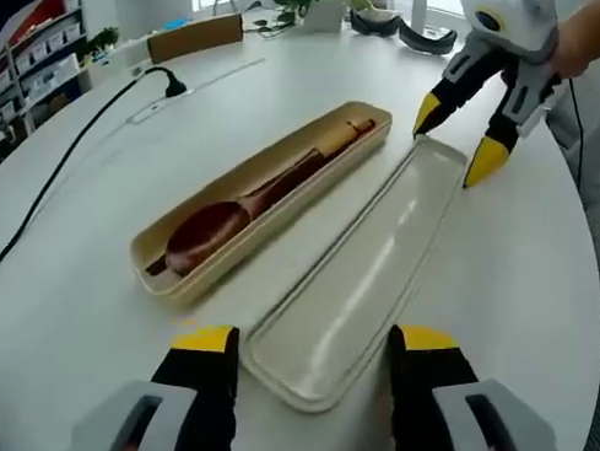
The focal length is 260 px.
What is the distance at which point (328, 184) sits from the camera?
7.30 inches

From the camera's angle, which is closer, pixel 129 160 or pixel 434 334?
pixel 434 334

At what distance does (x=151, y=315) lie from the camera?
5.13 inches

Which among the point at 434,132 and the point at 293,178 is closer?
the point at 293,178

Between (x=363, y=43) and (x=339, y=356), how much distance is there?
71.7cm

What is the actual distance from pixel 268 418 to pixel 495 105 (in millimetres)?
503

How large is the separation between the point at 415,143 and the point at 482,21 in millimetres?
138

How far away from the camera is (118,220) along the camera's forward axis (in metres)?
0.180

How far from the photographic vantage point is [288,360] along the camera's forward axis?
0.115 m

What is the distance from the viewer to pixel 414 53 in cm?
51.4

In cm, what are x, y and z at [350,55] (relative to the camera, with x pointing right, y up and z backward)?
(9.7, 35.0, -44.9)

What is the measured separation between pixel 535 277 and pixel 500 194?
8.5cm

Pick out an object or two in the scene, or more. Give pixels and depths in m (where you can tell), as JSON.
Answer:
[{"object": "dark wooden spoon", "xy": [217, 225], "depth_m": 0.145}, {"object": "translucent lid", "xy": [365, 274], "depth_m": 0.142}, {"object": "beige cutlery case", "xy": [352, 114], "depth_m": 0.229}, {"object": "round white table", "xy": [64, 280]}, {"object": "plug", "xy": [173, 86], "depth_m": 0.334}]

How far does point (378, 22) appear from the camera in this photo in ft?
2.123

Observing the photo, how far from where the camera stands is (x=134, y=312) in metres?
0.131

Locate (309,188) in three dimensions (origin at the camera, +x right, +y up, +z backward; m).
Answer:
(0.006, 0.024, -0.167)

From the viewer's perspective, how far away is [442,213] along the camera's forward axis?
6.60 inches
